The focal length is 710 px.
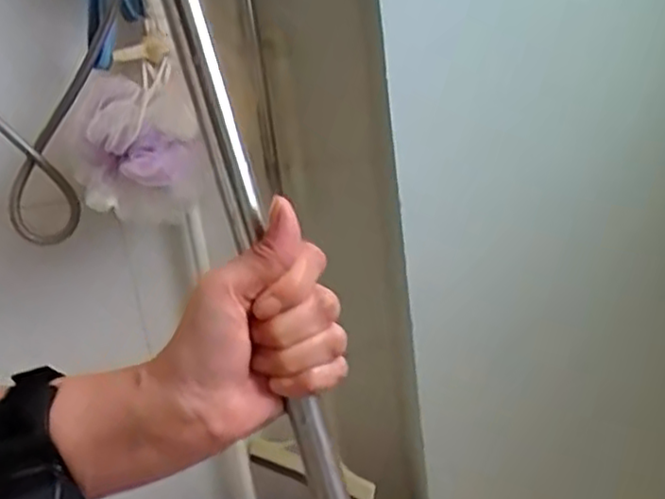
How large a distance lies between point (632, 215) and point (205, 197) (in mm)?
534

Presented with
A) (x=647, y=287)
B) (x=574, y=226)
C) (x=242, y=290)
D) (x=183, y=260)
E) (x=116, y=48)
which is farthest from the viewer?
(x=183, y=260)

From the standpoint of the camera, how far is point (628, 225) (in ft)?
2.240

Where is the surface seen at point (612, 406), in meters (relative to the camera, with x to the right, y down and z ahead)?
(0.381, 0.214, 0.964)

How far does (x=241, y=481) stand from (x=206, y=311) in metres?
0.855

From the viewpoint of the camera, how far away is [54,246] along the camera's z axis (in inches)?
37.95

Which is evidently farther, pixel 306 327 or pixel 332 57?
pixel 332 57

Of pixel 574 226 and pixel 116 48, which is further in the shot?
pixel 116 48

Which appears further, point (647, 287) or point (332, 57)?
point (332, 57)

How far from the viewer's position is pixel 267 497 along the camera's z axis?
1.111 meters

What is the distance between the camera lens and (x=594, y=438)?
1.019 meters

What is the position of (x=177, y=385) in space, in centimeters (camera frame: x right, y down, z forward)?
(-7.3, 6.4, 33.4)

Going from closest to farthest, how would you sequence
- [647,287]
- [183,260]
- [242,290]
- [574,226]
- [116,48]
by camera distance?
[242,290] → [574,226] → [647,287] → [116,48] → [183,260]

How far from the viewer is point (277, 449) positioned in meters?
1.090

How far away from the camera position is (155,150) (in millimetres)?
811

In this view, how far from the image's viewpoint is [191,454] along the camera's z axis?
34.6cm

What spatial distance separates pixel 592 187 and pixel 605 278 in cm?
22.5

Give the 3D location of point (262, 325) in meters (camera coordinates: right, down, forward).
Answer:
(-0.034, 0.036, 0.338)

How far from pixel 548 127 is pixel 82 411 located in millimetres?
378

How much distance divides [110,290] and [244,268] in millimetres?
724

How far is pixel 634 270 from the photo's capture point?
80.2 centimetres

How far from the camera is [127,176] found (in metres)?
0.821

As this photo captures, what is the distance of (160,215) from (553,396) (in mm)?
594
